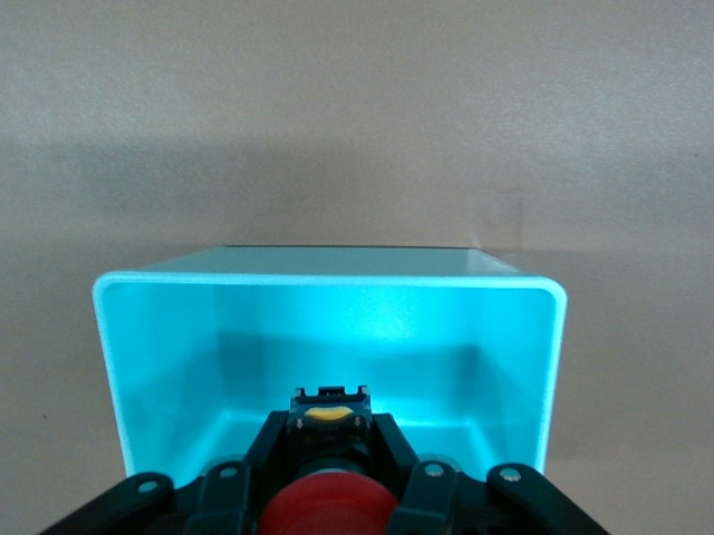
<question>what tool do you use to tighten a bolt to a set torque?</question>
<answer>torque wrench</answer>
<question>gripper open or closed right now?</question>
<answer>can't tell from this view</answer>
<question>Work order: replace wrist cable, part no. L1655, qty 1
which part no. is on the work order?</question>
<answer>L1655</answer>
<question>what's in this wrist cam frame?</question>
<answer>A black gripper mechanism with a red rounded part in front of an open cyan bin, on a plain greyish-beige surface.</answer>
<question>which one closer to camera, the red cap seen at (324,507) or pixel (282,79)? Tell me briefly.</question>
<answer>Pretty sure it's the red cap seen at (324,507).</answer>
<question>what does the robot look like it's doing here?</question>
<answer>possibly reaching into or placing in a bin</answer>
